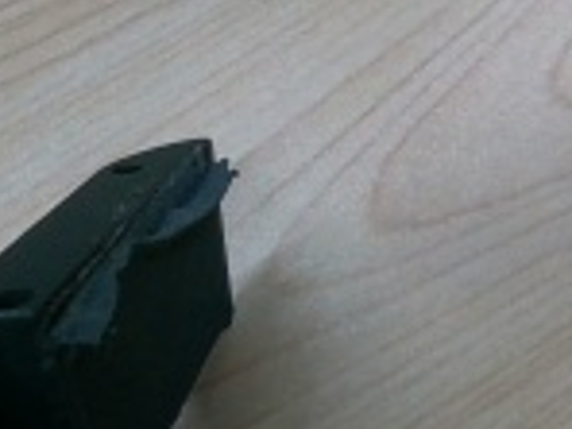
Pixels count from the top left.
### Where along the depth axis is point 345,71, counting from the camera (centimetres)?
Maybe 12.1 centimetres.

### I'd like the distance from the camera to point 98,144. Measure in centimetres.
Approximately 12.3 centimetres.

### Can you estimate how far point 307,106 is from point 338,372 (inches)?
The distance is about 1.5 inches.

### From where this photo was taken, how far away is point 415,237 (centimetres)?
It's 11.2 centimetres away.

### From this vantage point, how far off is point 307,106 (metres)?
Looks like 0.120 metres.

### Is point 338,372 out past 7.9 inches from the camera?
no

